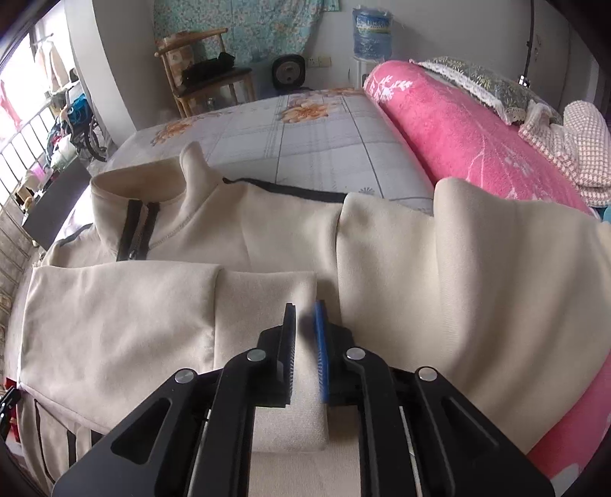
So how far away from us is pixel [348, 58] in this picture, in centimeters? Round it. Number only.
125
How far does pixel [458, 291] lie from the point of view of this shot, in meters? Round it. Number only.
0.10
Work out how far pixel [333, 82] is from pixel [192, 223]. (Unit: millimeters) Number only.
1806
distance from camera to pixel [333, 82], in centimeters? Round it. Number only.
143
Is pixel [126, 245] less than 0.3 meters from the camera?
Yep
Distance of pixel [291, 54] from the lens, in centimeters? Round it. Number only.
111
